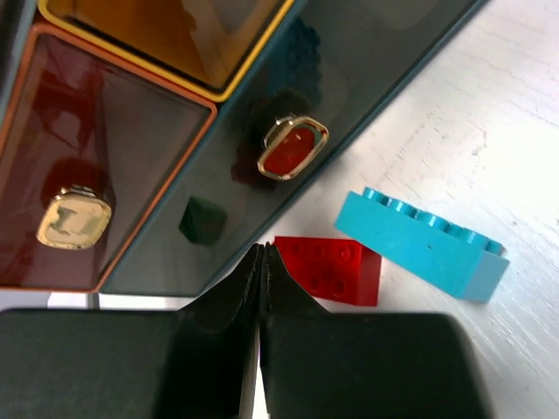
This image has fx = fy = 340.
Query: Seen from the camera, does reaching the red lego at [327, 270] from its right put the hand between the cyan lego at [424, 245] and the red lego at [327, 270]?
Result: yes
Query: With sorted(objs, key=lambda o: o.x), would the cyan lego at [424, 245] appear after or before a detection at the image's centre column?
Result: after
